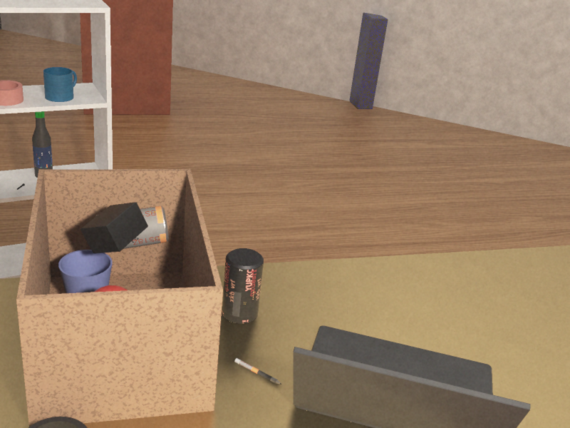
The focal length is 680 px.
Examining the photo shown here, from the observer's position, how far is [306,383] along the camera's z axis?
0.957 meters

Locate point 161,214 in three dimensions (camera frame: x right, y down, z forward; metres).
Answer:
(-0.217, 0.001, 1.196)

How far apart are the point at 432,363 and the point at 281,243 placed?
1610 mm

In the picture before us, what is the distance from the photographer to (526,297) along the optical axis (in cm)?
138.3

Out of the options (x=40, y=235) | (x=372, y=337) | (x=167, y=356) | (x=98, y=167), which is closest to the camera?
(x=167, y=356)

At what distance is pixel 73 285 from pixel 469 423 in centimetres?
66.2

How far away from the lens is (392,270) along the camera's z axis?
1418 mm

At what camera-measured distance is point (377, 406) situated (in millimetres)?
955

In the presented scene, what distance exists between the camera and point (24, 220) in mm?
2685

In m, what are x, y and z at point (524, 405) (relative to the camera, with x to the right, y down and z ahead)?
(0.295, 0.236, 0.840)

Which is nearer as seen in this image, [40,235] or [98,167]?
[40,235]

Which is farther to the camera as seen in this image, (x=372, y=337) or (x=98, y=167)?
(x=98, y=167)

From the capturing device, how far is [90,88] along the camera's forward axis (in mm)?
2295

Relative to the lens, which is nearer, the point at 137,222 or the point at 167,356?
the point at 167,356

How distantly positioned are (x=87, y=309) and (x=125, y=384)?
5.52 inches

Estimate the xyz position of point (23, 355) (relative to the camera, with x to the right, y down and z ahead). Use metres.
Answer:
(-0.342, 0.185, 0.891)

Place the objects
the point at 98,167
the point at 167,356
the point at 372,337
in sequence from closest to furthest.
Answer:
the point at 167,356, the point at 372,337, the point at 98,167

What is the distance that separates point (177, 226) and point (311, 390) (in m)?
0.450

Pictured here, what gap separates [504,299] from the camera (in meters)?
1.365

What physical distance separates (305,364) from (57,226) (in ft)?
1.852

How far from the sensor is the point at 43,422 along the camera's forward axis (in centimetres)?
93.3

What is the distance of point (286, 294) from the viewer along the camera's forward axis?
1.303 metres

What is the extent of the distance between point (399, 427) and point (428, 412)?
87mm
